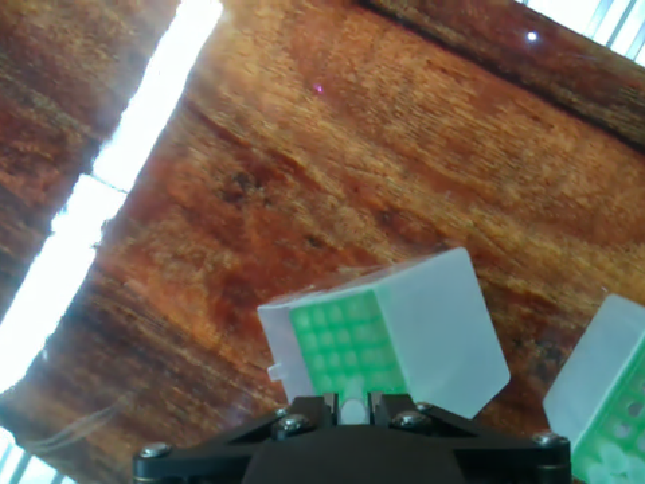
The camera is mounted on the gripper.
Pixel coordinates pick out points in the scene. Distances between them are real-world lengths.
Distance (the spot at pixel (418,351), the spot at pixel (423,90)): 23.8 cm
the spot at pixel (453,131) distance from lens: 53.0 cm
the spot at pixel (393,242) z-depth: 54.8 cm
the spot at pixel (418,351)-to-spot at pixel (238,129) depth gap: 14.5 cm
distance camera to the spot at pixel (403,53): 53.2 cm
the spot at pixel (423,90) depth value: 53.2 cm
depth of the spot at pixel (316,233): 56.1 cm
